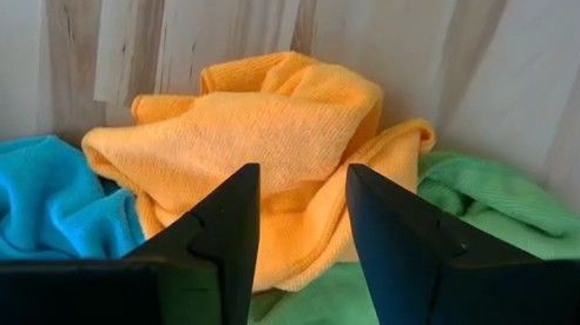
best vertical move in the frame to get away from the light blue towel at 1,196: up
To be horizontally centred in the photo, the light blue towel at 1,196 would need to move right.
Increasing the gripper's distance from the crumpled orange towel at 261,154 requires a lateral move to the right.
